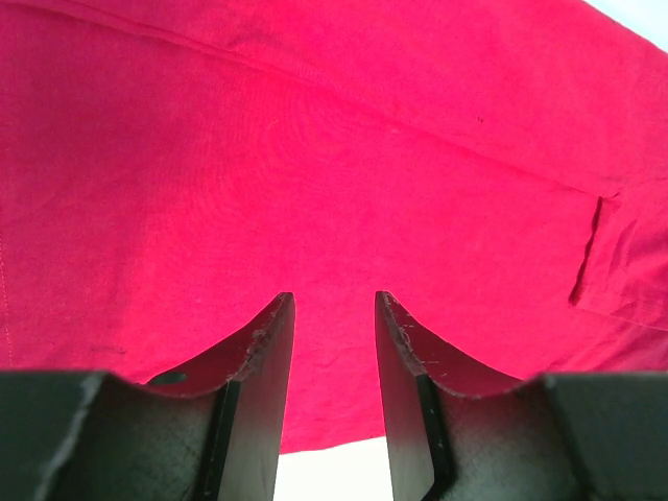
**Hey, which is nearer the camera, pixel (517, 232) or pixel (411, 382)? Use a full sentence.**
Between pixel (517, 232) and pixel (411, 382), the one that comes first in depth is pixel (411, 382).

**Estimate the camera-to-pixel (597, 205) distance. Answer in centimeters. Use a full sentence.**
Along the camera's viewing axis, pixel (597, 205) is 31.8 cm out.

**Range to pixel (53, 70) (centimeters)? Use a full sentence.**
From the viewpoint of this photo, pixel (53, 70) is 16.0 cm away.

